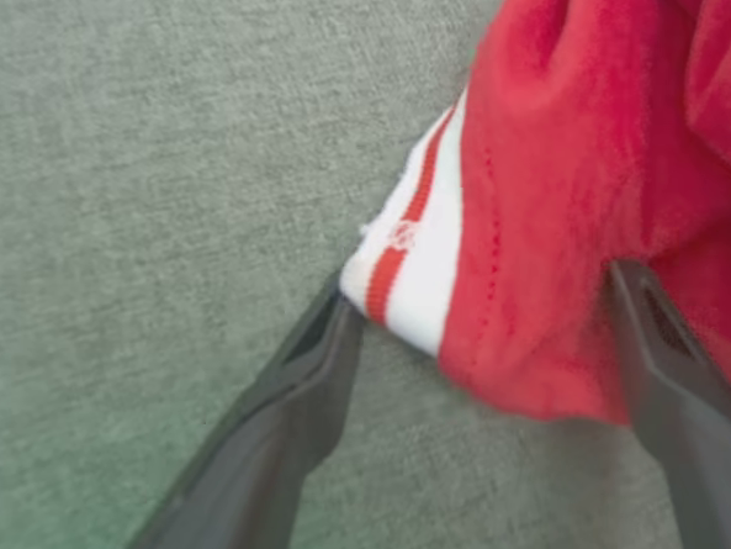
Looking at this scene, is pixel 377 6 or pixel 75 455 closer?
pixel 75 455

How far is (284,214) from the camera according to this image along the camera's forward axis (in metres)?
0.102

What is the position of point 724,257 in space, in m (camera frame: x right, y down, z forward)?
(0.063, -0.003, 0.095)

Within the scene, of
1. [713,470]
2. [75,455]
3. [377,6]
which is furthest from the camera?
[377,6]

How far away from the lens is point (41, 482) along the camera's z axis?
8.9 cm

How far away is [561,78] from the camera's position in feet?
0.308

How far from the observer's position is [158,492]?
0.090 meters

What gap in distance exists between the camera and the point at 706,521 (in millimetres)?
62

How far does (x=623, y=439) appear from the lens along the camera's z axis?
9.6 cm

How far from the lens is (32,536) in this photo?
0.087m

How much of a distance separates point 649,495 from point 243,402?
0.068 meters

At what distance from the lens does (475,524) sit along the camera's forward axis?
91mm

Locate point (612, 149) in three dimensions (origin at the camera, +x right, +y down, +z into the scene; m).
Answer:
(0.041, -0.021, 0.093)

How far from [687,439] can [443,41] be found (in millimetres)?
86

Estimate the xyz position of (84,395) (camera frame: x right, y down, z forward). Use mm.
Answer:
(-39, 17, 92)

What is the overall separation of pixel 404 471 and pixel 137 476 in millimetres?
38

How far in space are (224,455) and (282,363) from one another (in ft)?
0.053

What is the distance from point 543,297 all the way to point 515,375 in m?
0.013

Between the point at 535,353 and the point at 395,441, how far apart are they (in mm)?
26

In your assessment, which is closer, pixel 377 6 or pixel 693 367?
pixel 693 367

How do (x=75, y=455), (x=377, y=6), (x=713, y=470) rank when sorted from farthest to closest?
(x=377, y=6)
(x=75, y=455)
(x=713, y=470)

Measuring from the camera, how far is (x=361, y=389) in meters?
0.095

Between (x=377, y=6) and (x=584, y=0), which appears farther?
(x=377, y=6)
